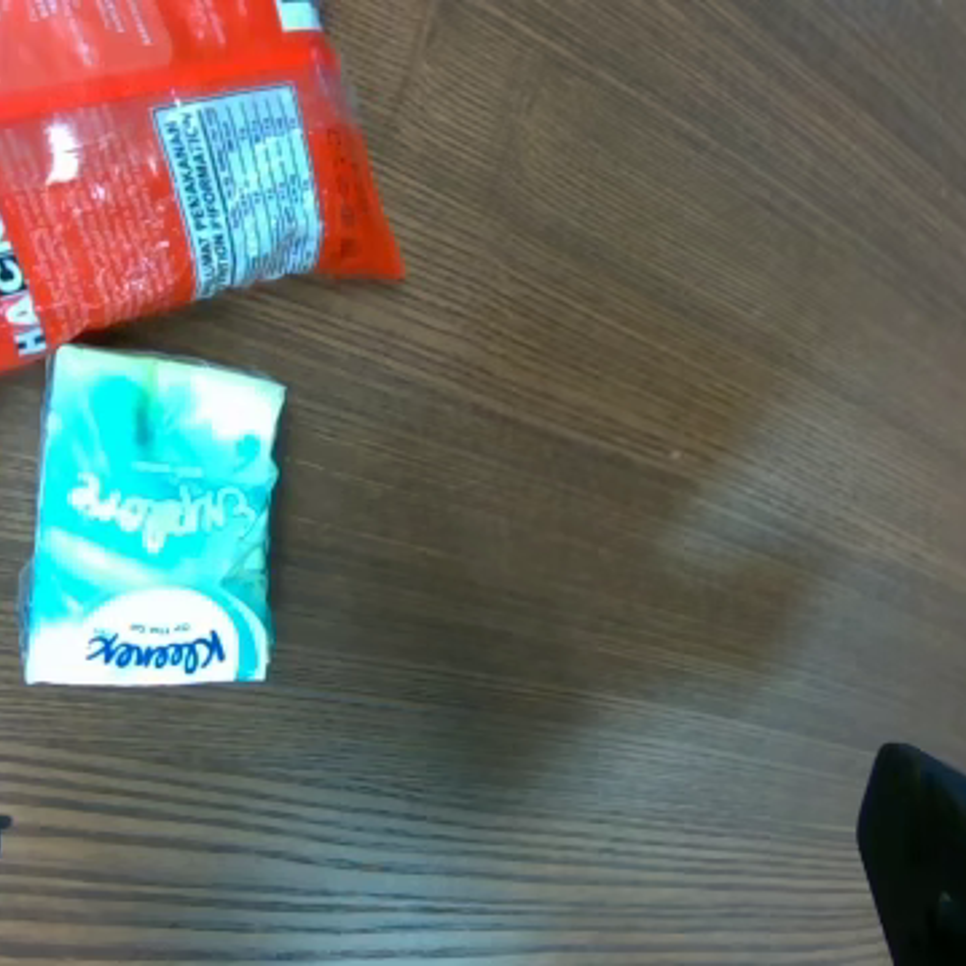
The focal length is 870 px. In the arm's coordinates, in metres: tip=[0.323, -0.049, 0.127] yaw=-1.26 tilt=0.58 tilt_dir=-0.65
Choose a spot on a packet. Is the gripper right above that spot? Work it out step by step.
Packet: pixel (143, 613)
Going straight down, the gripper lands at: (186, 574)
Gap right in the picture ≈ -0.010 m
Gap up in the picture ≈ -0.007 m
Picture right, in the arm's axes = (cos(yaw), sin(yaw)) = (cos(-1.26), sin(-1.26)) = (0.306, -0.952)
Picture up, in the arm's axes = (-sin(yaw), cos(yaw)) = (0.952, 0.306)
Move = gap right * picture right + gap up * picture up = -0.010 * (0.306, -0.952) + (-0.007) * (0.952, 0.306) = (-0.010, 0.007) m
Target = tip + move = (0.323, -0.049) + (-0.010, 0.007) = (0.313, -0.042) m
Distance to move = sqrt((-0.010)^2 + 0.007^2) = 0.012 m
Lined up (within 0.02 m)? 0.012 < 0.02, so yes
